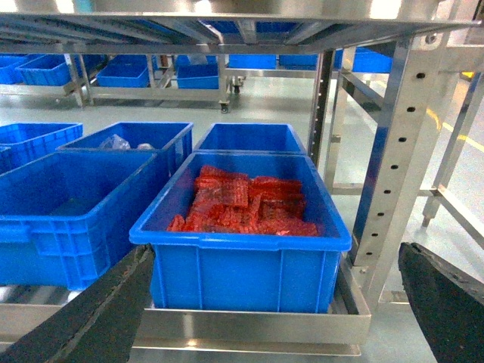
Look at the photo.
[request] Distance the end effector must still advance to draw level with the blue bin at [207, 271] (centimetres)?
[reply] 28.7 centimetres.
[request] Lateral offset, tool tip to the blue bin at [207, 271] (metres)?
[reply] 0.078 metres to the left.
